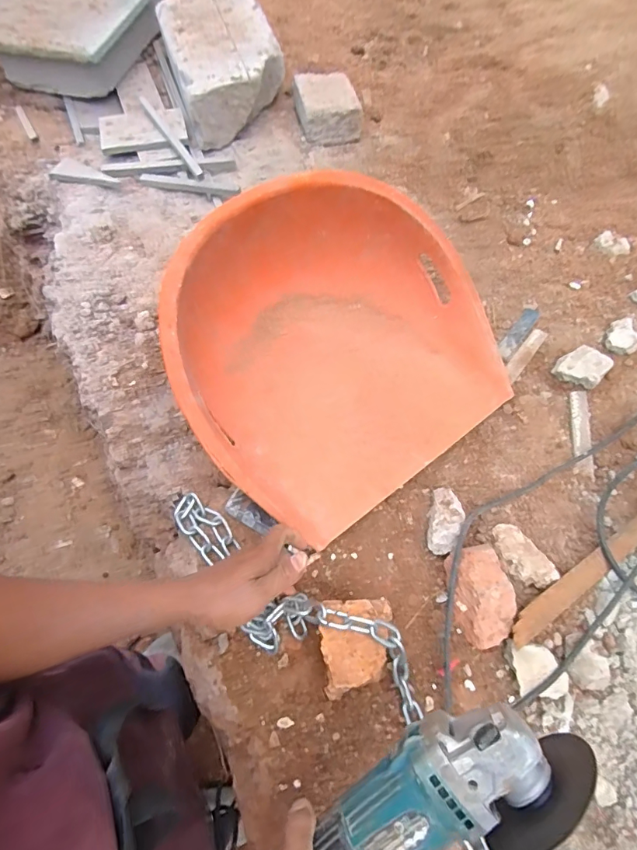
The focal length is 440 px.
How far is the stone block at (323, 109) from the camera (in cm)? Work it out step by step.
Edge pixels: (327, 73), (327, 146)
True size ≈ 13.8 cm
Size in the image = 146 − 73 = 73 px
Distance = focal length × true size ÷ size in the image = 440 × 13.8 ÷ 73 = 83.2 cm
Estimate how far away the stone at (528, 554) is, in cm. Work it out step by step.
Edge pixels: (492, 528), (548, 586)
True size ≈ 10.1 cm
Size in the image = √((548 − 492)² + (586 − 528)²) = 81 px
Distance = focal length × true size ÷ size in the image = 440 × 10.1 ÷ 81 = 54.9 cm
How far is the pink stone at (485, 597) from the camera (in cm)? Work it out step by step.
Edge pixels: (485, 543), (485, 651)
True size ≈ 12.9 cm
Size in the image = 651 − 543 = 108 px
Distance = focal length × true size ÷ size in the image = 440 × 12.9 ÷ 108 = 52.6 cm
